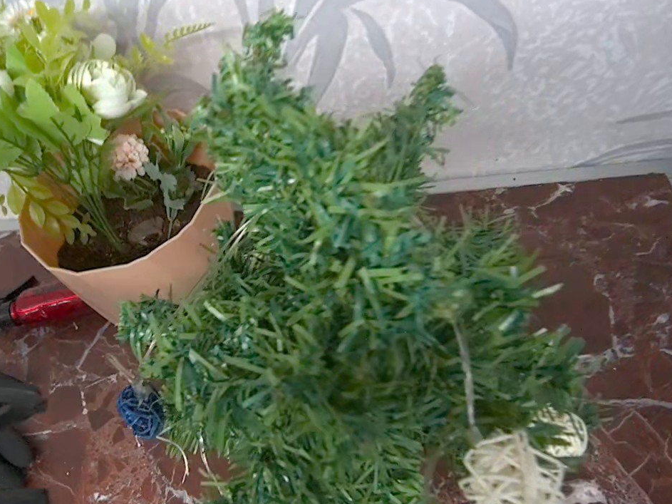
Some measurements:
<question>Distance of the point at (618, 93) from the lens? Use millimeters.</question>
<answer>584 mm</answer>
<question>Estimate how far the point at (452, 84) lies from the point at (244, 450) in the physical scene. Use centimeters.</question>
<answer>48.4 cm</answer>
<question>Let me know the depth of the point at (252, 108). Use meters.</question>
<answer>0.171 m</answer>
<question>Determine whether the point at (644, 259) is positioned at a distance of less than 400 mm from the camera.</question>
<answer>nope</answer>
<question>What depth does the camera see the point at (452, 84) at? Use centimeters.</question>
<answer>56.7 cm</answer>
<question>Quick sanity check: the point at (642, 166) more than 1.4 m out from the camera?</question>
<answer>nope</answer>
